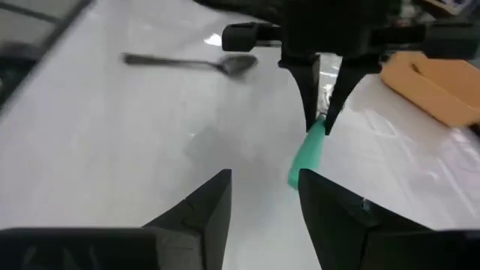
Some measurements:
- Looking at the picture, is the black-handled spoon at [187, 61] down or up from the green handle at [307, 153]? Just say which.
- Up
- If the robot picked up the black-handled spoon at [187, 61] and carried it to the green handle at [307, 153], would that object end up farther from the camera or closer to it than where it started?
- Closer
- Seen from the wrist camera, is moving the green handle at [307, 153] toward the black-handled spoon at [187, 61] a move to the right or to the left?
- Left
